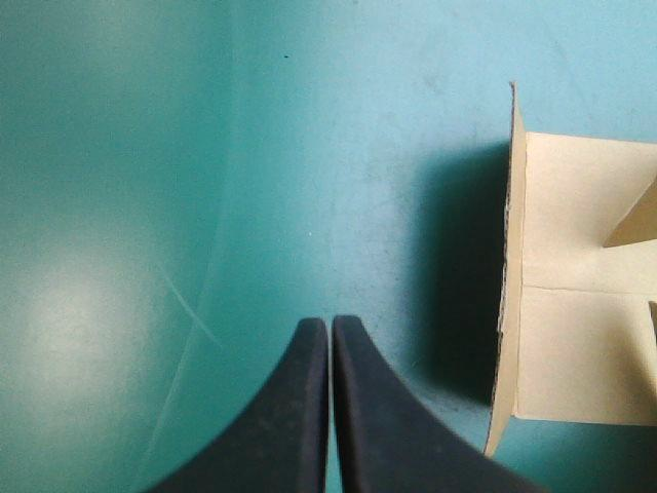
The scene depth at the spot at pixel column 170, row 400 is 0.301 m.
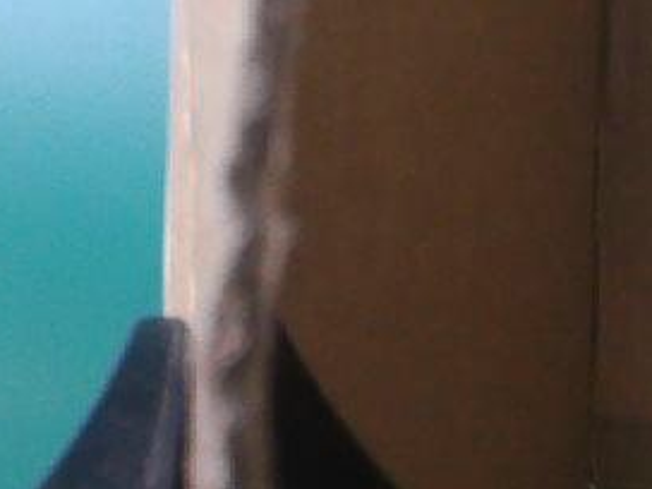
The scene depth at the spot at pixel column 73, row 29 is 0.446 m.
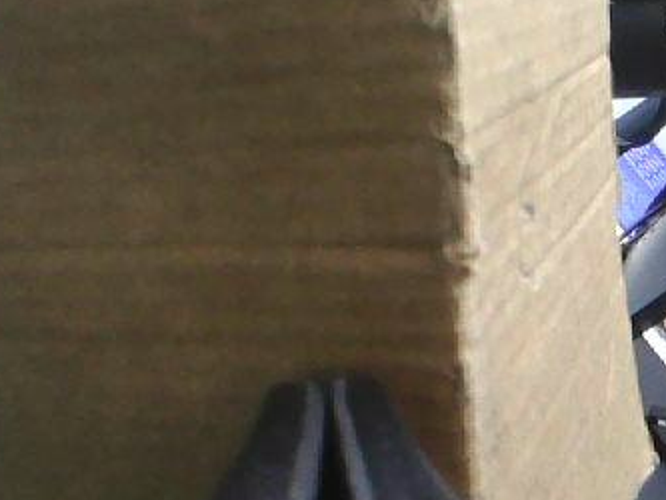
The scene depth at the spot at pixel column 39, row 341 is 0.130 m.
